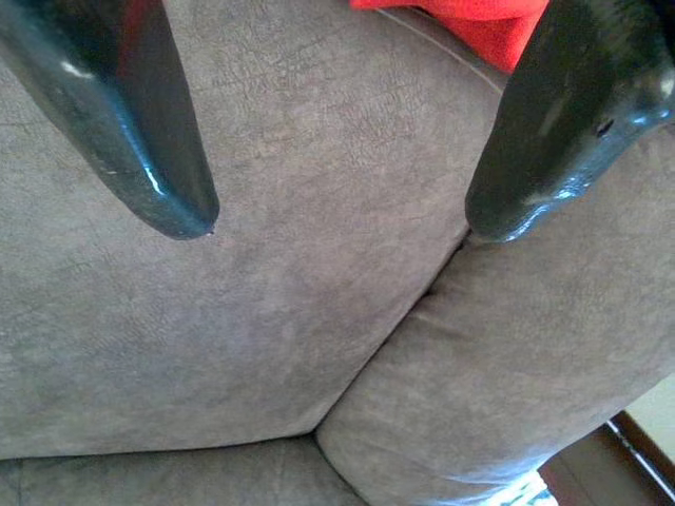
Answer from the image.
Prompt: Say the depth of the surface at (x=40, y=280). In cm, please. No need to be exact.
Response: 29 centimeters.

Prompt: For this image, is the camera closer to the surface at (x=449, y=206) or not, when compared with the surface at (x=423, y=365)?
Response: Yes.

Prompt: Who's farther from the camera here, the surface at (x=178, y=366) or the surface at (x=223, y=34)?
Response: The surface at (x=178, y=366).

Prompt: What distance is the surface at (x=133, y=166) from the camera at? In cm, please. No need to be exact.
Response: 6 centimeters.

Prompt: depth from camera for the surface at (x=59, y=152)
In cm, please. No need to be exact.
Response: 25 centimeters.

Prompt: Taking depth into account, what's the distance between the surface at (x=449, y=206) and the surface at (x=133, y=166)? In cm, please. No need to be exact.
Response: 34 centimeters.

